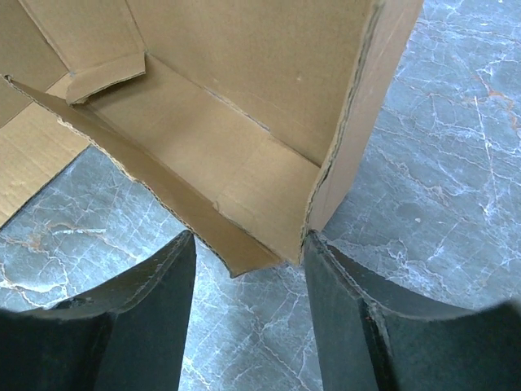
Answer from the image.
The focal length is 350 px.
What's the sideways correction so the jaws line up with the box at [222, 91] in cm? Left: 1.8 cm
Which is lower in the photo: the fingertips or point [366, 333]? Point [366, 333]
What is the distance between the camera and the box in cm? 22.3 cm
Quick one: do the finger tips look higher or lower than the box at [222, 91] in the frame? Lower
